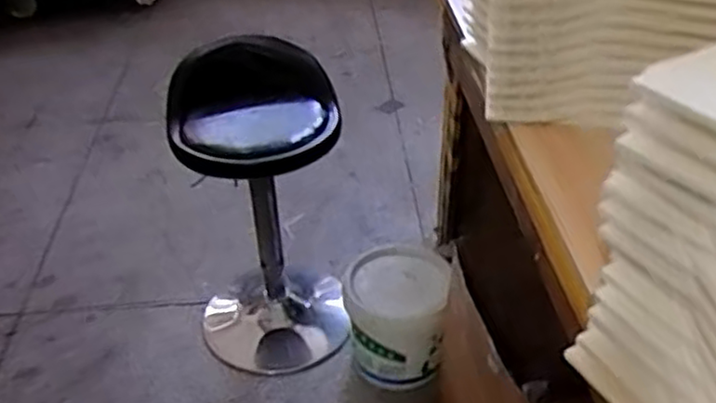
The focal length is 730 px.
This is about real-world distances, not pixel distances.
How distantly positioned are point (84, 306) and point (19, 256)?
0.43 meters

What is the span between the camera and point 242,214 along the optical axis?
6.951 ft

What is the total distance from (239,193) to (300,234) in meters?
0.24

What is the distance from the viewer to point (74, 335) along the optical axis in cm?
175.3

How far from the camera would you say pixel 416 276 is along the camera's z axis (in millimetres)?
1476

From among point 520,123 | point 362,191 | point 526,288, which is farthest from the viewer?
point 362,191

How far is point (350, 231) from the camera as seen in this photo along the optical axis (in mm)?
1987

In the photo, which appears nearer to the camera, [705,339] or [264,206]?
[705,339]

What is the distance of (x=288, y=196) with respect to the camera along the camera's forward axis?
6.750 ft

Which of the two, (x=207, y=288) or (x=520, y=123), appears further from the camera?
(x=207, y=288)

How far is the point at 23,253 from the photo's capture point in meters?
2.08

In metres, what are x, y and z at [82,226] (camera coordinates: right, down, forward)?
(-0.805, 0.072, 2.136)

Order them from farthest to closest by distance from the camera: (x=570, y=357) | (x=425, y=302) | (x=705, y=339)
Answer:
(x=425, y=302) > (x=570, y=357) > (x=705, y=339)

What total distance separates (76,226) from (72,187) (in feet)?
0.38

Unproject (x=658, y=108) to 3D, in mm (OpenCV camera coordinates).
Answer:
(182, -56, 442)

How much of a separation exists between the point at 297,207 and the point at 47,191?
750 mm

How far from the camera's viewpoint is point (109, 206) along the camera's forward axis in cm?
215.2

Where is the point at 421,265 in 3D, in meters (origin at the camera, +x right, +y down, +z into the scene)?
(0.130, 0.130, 1.496)

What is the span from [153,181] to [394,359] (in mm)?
1019

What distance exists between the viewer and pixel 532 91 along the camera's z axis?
2.993 ft

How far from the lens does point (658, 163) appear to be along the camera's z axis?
0.46m

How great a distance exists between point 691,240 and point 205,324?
1.44 metres

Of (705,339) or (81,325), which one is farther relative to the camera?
(81,325)
